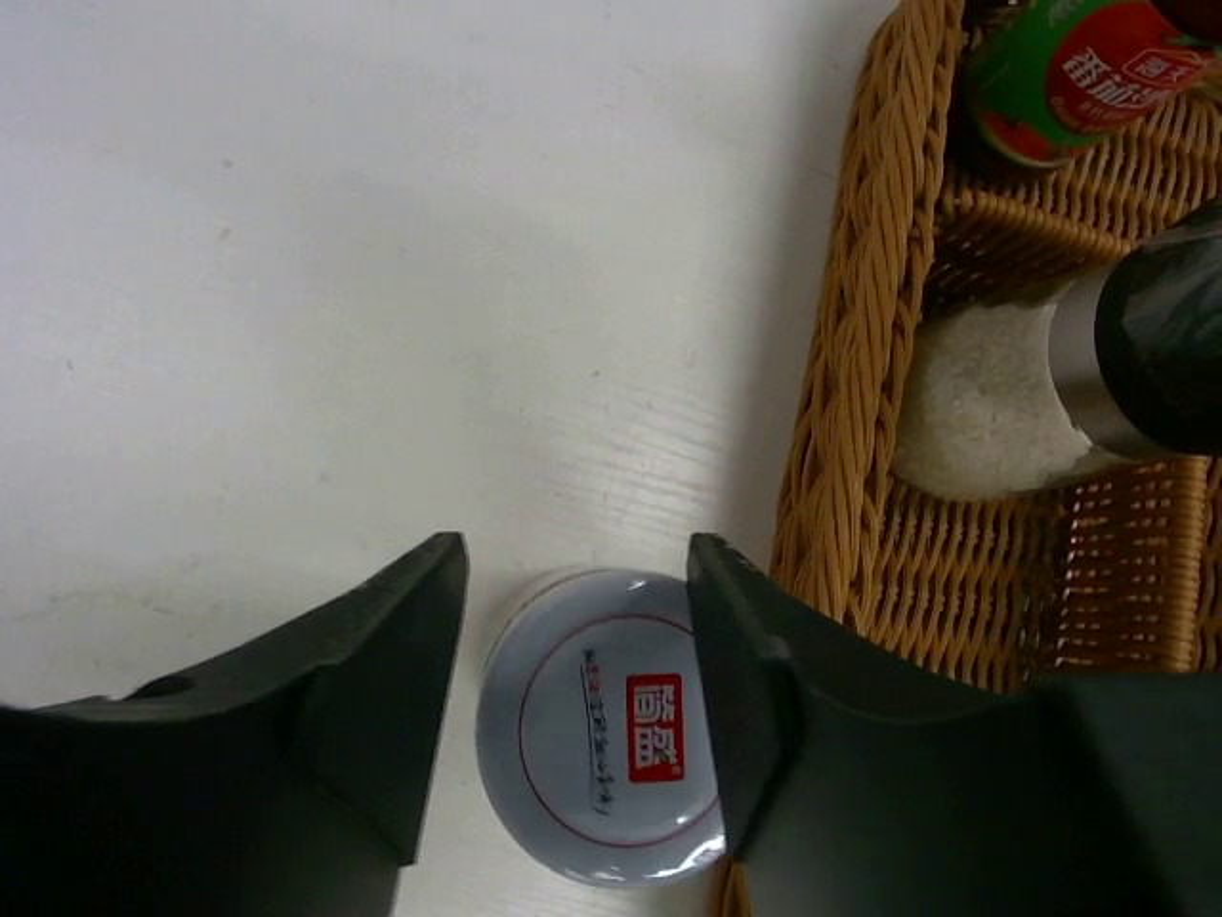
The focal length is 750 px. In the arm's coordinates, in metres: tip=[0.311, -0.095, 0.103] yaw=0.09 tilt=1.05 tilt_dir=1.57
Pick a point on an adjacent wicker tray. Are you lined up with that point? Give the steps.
Adjacent wicker tray: at (844, 363)
Spot straight below the gripper: (535, 568)
Gap right in the image ≈ 0.086 m
Gap up in the image ≈ 0.058 m
Image right, in the arm's axes = (cos(yaw), sin(yaw)) = (cos(0.09), sin(0.09)) = (0.996, 0.090)
Image up, in the arm's axes = (-sin(yaw), cos(yaw)) = (-0.090, 0.996)
Move = gap right * image right + gap up * image up = 0.086 * (0.996, 0.090) + 0.058 * (-0.090, 0.996) = (0.080, 0.066) m
New position = tip + move = (0.311, -0.095) + (0.080, 0.066) = (0.391, -0.029) m
Distance to move = sqrt(0.080^2 + 0.066^2) = 0.104 m
Lined up (within 0.02 m)? 0.104 >= 0.02, so no
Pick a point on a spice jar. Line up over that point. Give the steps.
Spice jar: at (608, 749)
Spot straight below the gripper: (535, 568)
Gap right in the image ≈ 0.007 m
Gap up in the image ≈ -0.038 m
Image right, in the arm's axes = (cos(yaw), sin(yaw)) = (cos(0.09), sin(0.09)) = (0.996, 0.090)
Image up, in the arm's axes = (-sin(yaw), cos(yaw)) = (-0.090, 0.996)
Move = gap right * image right + gap up * image up = 0.007 * (0.996, 0.090) + (-0.038) * (-0.090, 0.996) = (0.010, -0.037) m
New position = tip + move = (0.311, -0.095) + (0.010, -0.037) = (0.321, -0.132) m
Distance to move = sqrt(0.010^2 + (-0.037)^2) = 0.038 m
Lined up before moving (within 0.02 m)? 0.038 >= 0.02, so no
